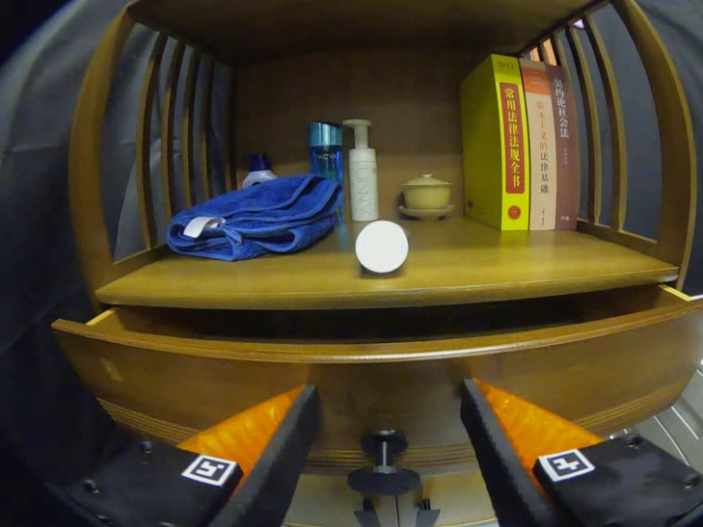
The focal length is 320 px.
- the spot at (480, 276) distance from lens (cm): 20.7
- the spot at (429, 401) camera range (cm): 13.9
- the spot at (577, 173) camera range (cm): 31.6
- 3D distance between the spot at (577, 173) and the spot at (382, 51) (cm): 39.7
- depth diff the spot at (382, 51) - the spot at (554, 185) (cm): 10.6
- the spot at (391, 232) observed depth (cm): 22.1
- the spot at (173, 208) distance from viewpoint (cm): 36.4
